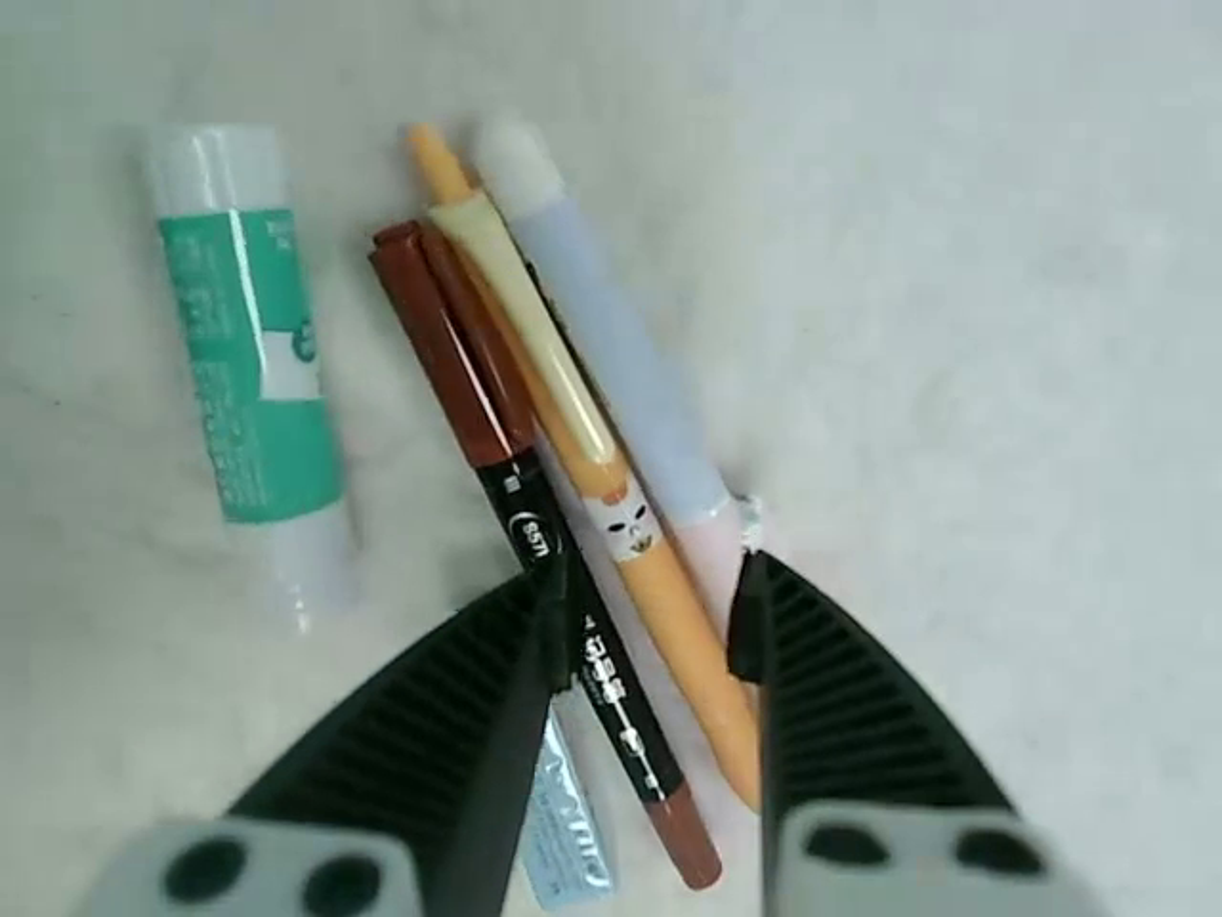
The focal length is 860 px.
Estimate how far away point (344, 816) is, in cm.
8.3
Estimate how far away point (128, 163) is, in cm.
14.4
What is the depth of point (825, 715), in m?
0.098
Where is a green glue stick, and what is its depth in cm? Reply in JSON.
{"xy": [247, 365], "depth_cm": 13.7}
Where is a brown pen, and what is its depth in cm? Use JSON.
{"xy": [506, 507], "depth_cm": 15.4}
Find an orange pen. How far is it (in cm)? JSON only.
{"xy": [583, 470], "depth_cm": 15.1}
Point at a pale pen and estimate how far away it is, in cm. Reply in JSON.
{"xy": [611, 373], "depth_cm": 15.5}
